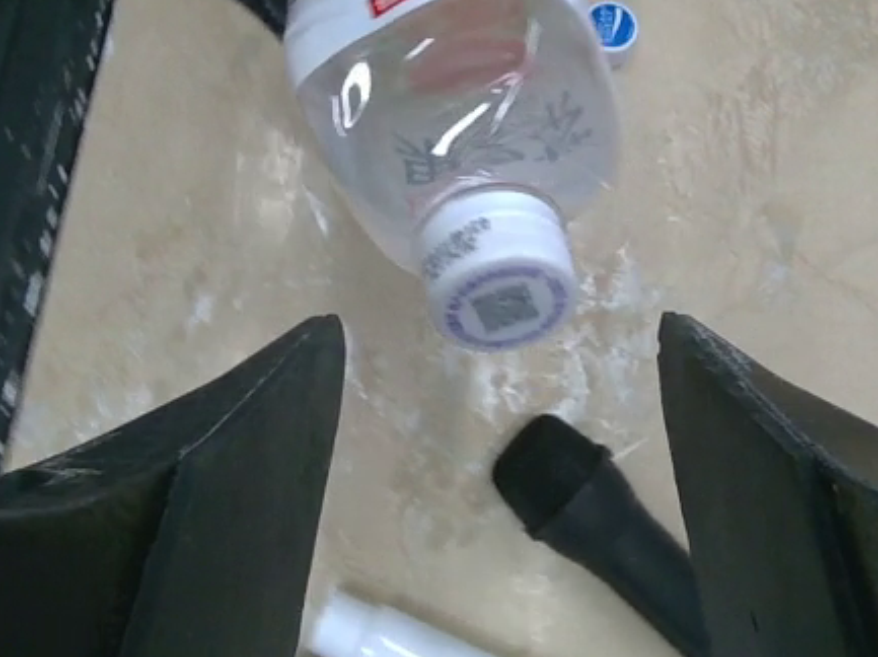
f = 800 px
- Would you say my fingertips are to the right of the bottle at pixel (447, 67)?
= yes
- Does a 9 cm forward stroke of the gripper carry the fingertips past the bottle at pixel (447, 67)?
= yes
